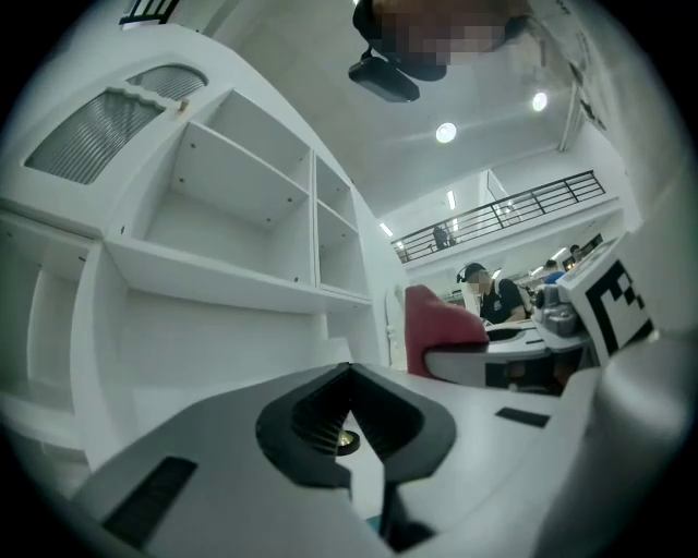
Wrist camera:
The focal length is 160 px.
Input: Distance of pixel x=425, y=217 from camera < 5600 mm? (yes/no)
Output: Yes.
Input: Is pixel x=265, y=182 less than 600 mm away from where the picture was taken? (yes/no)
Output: Yes.
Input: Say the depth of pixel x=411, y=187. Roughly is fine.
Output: Approx. 3926 mm.
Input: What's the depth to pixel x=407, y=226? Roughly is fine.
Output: Approx. 4727 mm.
